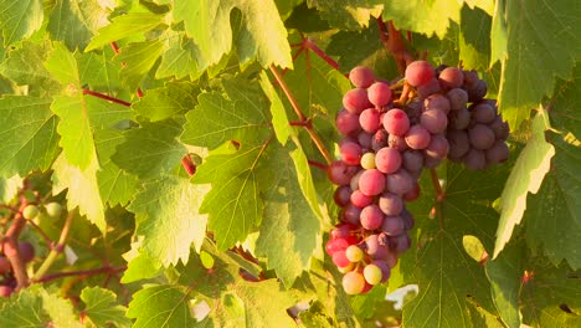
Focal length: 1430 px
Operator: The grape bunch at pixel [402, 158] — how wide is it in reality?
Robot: approximately 4.0 inches
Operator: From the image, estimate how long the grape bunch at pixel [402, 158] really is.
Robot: approximately 6.0 inches
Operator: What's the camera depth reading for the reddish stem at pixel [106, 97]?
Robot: approximately 43.5 inches
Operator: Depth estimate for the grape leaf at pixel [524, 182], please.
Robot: approximately 35.8 inches
